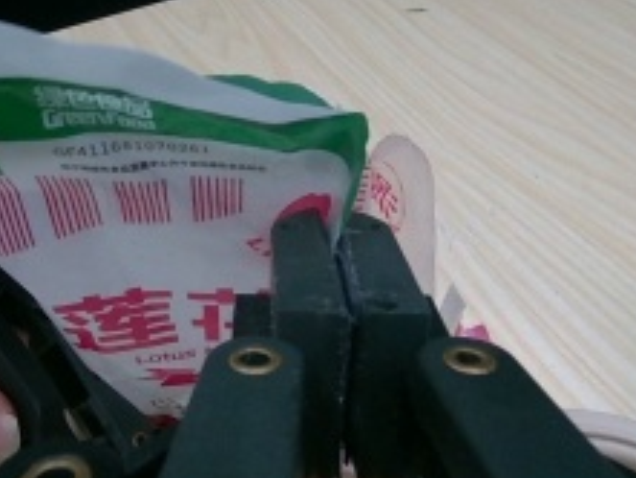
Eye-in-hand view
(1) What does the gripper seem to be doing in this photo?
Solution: It seems to be gripping a printed plastic bag by its edge.
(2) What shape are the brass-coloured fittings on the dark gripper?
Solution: They are round rings with a hole in the middle.
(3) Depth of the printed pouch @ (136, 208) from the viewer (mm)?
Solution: 105
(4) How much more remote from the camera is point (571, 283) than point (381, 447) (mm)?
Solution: 201
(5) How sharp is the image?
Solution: Slightly blurry and low resolution.
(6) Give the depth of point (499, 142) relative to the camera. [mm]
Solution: 349
